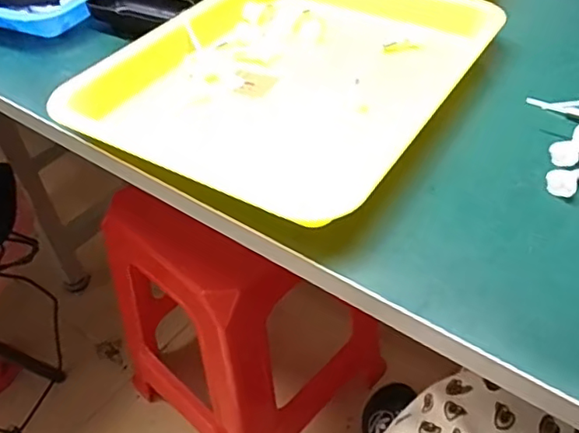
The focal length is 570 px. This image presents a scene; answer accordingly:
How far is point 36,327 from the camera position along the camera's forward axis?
1.184m

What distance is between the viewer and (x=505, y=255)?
33.9cm

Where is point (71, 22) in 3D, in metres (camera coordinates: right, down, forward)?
(-0.220, -0.197, 0.573)

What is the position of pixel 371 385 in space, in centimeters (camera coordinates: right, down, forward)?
(15.0, 30.7, 103.5)

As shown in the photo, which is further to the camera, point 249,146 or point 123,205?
point 123,205

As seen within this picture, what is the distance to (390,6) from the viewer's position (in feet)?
1.816

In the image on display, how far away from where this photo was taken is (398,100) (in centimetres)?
44.6

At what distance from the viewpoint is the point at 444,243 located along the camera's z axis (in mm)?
348

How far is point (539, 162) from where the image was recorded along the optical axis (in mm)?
393

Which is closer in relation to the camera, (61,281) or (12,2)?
(12,2)

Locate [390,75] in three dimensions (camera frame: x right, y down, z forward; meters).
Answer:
(0.084, -0.118, 0.470)

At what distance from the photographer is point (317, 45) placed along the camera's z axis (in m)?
0.521

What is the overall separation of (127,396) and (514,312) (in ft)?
3.084

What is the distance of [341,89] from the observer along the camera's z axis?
46.6cm

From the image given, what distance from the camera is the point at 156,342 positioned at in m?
1.118

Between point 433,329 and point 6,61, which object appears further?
point 6,61

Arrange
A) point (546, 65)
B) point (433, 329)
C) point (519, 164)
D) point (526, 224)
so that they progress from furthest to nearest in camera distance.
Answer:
1. point (546, 65)
2. point (519, 164)
3. point (526, 224)
4. point (433, 329)

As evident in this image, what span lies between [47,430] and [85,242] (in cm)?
39.3

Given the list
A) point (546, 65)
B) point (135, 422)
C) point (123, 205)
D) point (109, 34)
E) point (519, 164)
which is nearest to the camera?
point (519, 164)

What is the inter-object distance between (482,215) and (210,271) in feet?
1.272

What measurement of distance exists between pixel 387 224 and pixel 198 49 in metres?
0.252

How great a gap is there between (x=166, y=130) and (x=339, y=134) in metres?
0.135

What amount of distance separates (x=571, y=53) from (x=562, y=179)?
0.186 metres
